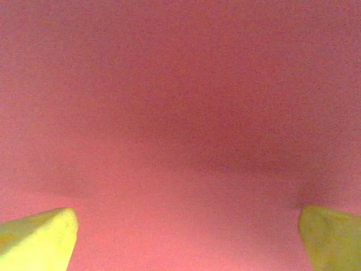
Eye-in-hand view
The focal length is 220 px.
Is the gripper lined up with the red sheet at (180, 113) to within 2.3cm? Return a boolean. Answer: False
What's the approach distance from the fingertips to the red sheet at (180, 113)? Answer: ~1.1cm
